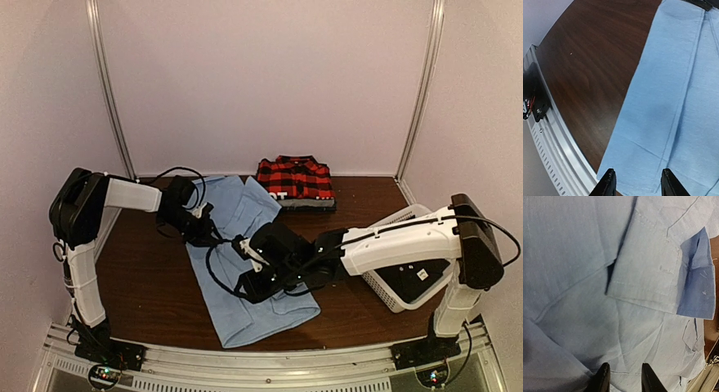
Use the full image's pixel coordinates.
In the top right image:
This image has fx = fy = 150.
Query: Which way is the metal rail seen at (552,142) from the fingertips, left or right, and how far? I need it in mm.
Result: left: 181 mm
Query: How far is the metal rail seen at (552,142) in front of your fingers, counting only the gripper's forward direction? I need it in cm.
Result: 14.4 cm
